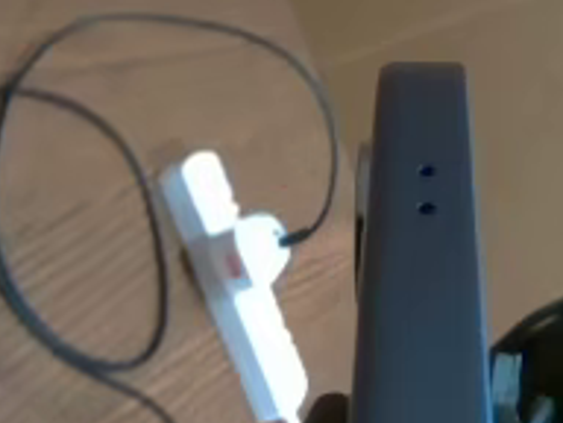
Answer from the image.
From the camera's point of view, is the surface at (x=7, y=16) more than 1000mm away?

nope

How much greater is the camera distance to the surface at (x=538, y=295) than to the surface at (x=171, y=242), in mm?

around 327mm

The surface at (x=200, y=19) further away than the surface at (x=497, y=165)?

nope

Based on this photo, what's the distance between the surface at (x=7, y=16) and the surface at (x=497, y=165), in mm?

around 577mm

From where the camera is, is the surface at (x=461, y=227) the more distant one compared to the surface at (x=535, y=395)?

nope

